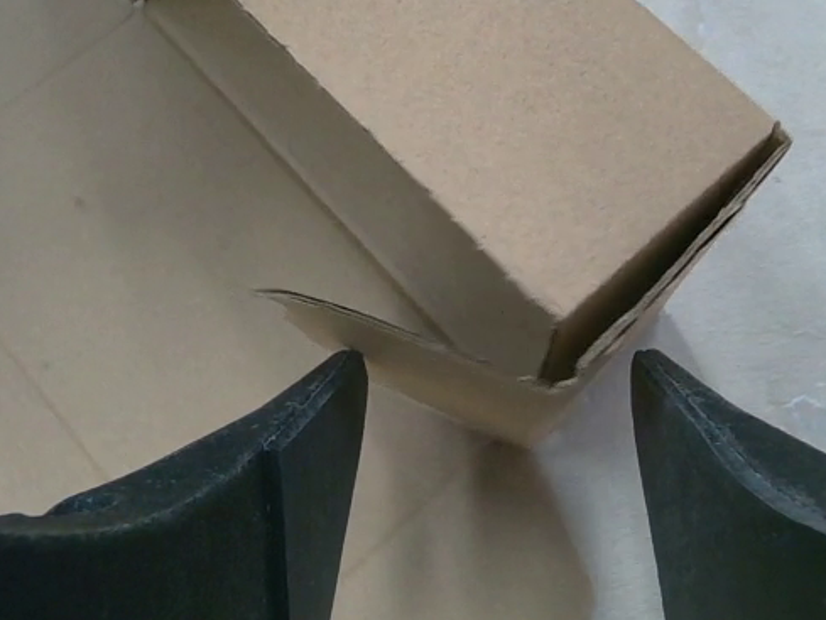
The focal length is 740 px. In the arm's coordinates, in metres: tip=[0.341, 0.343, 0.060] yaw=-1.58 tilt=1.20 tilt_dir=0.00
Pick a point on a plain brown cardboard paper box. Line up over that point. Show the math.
Plain brown cardboard paper box: at (29, 331)
Going straight down, the gripper lands at: (495, 364)
Error right in the picture: about -0.130 m
Error up in the picture: about 0.019 m
Picture right, in the arm's axes = (cos(yaw), sin(yaw)) = (cos(-1.58), sin(-1.58)) = (-0.009, -1.000)
Picture up, in the arm's axes = (-sin(yaw), cos(yaw)) = (1.000, -0.009)
Move = error right * picture right + error up * picture up = -0.130 * (-0.009, -1.000) + 0.019 * (1.000, -0.009) = (0.020, 0.130) m
Target = tip + move = (0.341, 0.343) + (0.020, 0.130) = (0.361, 0.473) m
Length of the move = sqrt(0.020^2 + 0.130^2) = 0.132 m
Lined up before the move (within 0.02 m)? 0.132 >= 0.02, so no
